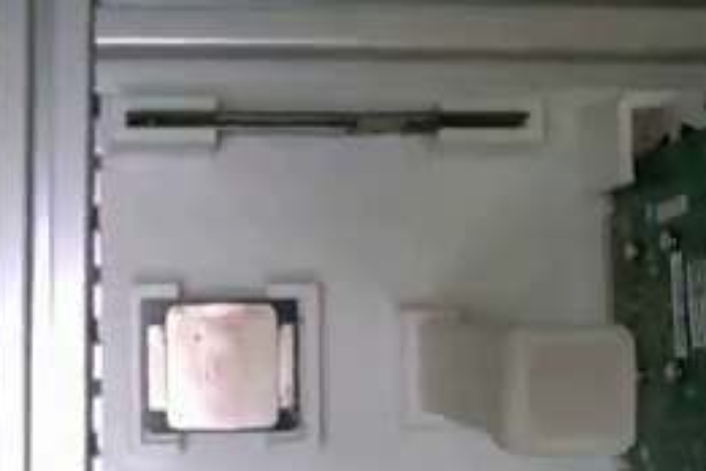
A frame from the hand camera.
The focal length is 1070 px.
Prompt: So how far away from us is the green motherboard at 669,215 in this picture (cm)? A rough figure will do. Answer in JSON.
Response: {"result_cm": 33}

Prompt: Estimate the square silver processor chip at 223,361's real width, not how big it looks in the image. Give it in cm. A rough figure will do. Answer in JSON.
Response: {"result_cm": 5}

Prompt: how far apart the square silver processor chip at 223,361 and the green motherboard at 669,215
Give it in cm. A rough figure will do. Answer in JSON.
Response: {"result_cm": 15}

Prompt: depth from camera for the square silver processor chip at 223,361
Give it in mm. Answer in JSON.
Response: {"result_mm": 355}

